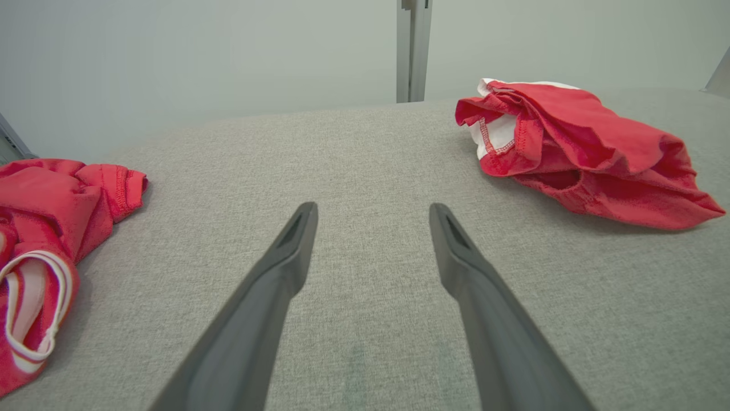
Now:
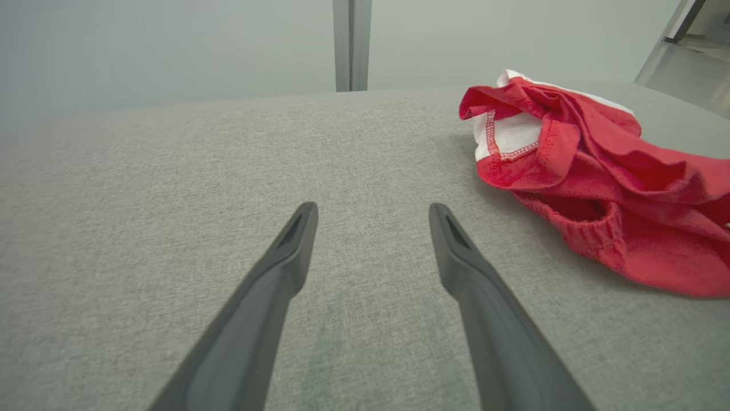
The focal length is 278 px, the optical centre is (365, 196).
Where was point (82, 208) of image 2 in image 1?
[240, 175]
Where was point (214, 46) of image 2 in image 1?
[299, 68]
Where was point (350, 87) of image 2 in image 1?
[409, 96]
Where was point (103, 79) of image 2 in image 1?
[215, 96]
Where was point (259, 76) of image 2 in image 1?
[333, 92]
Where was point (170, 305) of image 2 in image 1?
hidden
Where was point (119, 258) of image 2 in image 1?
[271, 203]
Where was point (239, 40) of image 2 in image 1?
[319, 63]
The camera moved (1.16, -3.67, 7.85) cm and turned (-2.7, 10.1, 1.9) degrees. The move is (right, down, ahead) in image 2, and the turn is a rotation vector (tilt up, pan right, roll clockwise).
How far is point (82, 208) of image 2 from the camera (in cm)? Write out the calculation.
Same point in image 1: (240, 175)
Lens distortion: too large to triangulate
Depth by eye ≈ 17.5 cm
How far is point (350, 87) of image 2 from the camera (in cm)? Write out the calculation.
Same point in image 1: (409, 96)
Lens distortion: small
With the camera's turn undone = (409, 96) rotated by (2.7, -10.1, -1.9) degrees = (356, 82)
Parallax in x = 356 − 350 = 6 px, too small to triangulate
Depth by eye ≈ 64.9 cm
